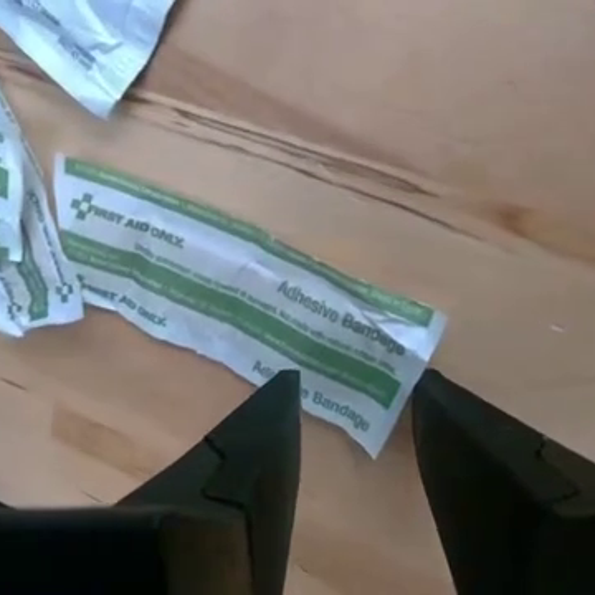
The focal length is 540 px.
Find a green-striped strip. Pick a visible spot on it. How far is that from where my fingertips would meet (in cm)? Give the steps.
Where the fingertips would meet: pixel (363, 389), depth ≈ 10.9 cm
Green-striped strip: pixel (121, 263), depth ≈ 11.6 cm
Ahead = object depth − fingertip depth = 11.6 − 10.9 = 0.7 cm
Right of the fingertips ≈ -5.2 cm
Down from the fingertips ≈ -2.6 cm
Straight-line distance = √(ahead² + right² + down²) = √(0.7² + (-5.2)² + (-2.6)²) = 5.9 cm
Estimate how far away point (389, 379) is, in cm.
10.4
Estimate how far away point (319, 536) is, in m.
0.124
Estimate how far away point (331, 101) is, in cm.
9.1
